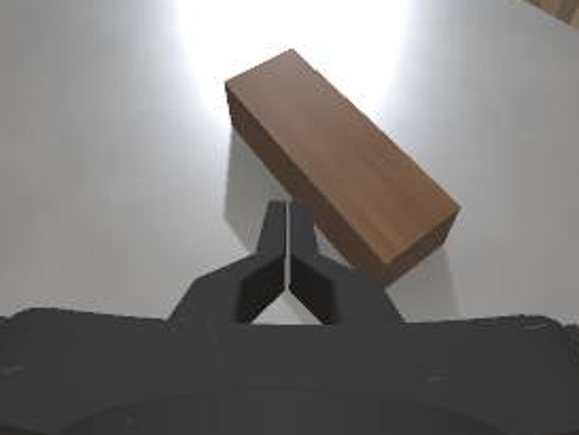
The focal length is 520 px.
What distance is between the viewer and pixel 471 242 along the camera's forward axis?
239 mm

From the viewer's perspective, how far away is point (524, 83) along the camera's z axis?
0.290 meters

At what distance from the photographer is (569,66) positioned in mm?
296

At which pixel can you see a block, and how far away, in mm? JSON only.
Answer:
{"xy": [340, 166], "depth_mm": 223}

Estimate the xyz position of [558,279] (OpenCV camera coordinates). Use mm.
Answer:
(129, 34, 227)

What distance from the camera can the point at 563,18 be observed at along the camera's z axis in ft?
1.949

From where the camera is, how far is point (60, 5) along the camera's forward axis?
0.347 metres

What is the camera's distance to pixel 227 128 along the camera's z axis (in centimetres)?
28.0

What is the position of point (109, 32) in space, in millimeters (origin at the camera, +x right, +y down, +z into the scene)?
(-127, -125, 326)

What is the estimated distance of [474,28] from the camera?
0.316 meters

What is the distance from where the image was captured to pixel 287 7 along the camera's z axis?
33.2 cm
